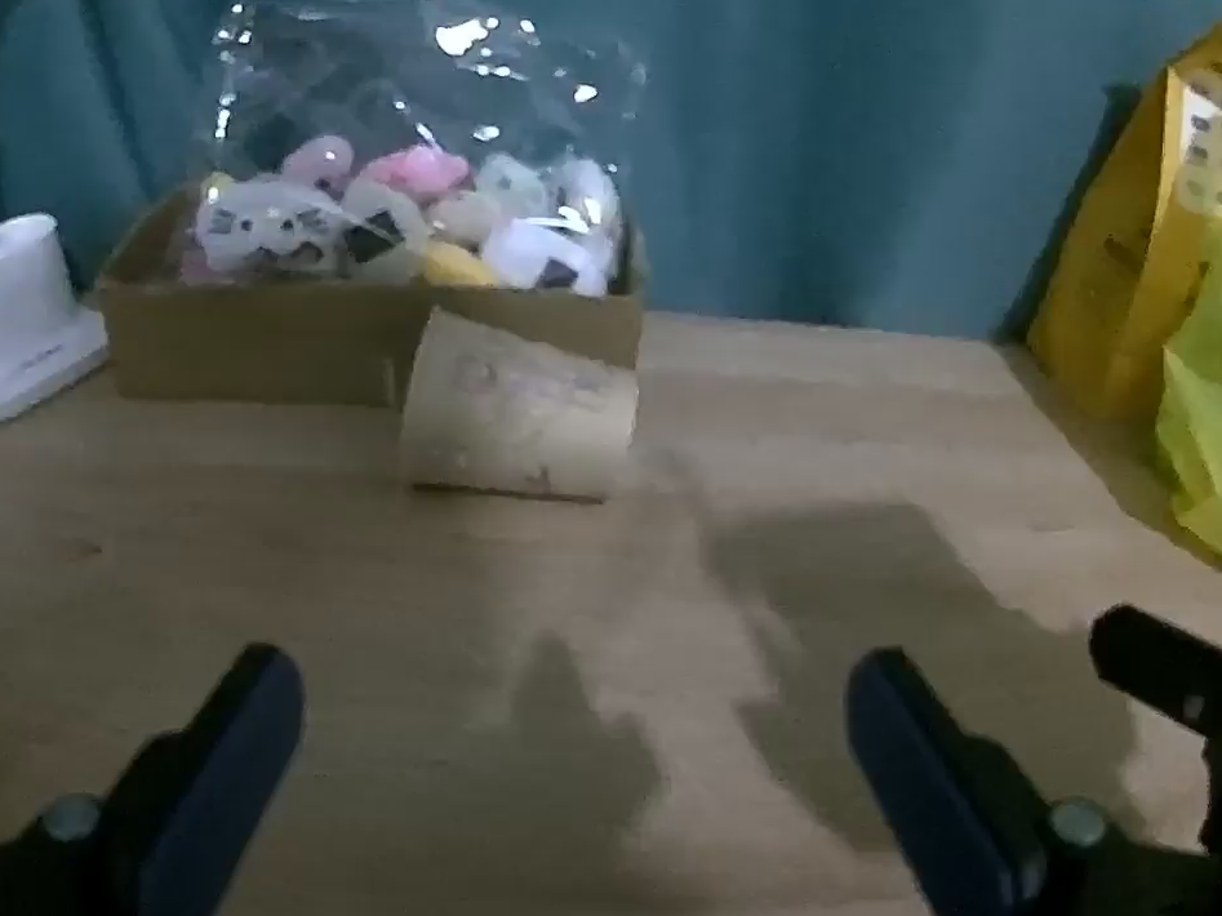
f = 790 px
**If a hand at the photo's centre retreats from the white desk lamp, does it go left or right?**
right

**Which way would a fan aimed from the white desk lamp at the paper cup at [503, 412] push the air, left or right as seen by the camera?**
right

